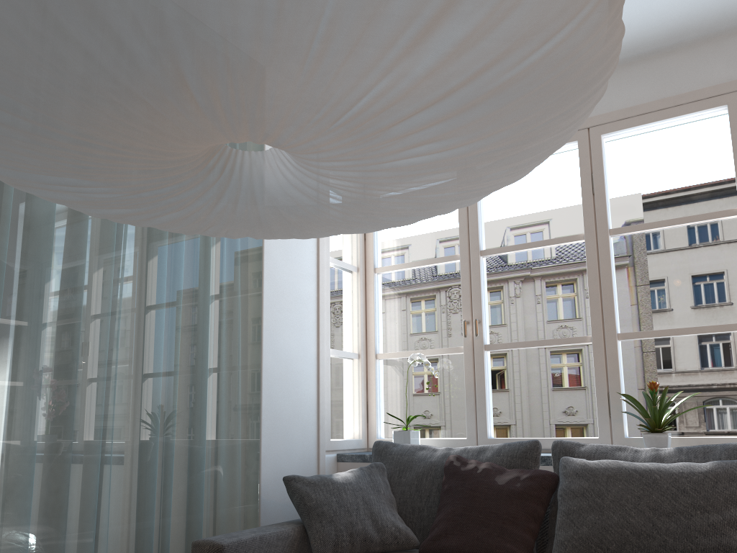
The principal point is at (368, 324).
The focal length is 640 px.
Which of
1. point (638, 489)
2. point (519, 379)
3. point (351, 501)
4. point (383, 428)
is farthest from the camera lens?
point (519, 379)

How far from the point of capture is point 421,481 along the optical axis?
279cm

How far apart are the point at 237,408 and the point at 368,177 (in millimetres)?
1811

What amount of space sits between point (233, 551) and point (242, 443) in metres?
0.67

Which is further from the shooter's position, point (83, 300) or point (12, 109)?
point (83, 300)

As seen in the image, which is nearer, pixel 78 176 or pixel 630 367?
pixel 78 176

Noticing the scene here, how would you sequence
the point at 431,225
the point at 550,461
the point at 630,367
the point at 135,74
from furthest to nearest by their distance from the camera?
1. the point at 630,367
2. the point at 431,225
3. the point at 550,461
4. the point at 135,74

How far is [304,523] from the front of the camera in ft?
8.55

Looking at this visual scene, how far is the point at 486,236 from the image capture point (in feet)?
208

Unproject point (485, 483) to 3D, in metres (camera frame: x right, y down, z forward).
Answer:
(0.47, 0.64, 2.55)

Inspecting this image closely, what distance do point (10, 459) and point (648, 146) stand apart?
93.1 feet

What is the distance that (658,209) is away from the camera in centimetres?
5532

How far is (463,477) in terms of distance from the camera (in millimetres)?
2622

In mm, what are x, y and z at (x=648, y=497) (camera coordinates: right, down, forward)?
(974, 601, 2216)

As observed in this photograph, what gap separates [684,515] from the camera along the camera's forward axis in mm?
2125

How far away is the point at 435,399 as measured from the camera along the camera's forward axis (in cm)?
6463

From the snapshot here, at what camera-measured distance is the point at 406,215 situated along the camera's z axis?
1.59m

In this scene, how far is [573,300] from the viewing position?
58.5 m

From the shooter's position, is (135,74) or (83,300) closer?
(135,74)

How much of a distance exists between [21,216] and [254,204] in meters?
1.07

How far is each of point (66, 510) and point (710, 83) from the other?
3.31 metres

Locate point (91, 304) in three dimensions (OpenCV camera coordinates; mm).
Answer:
(-993, -70, 2284)

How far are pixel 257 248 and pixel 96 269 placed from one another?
91cm
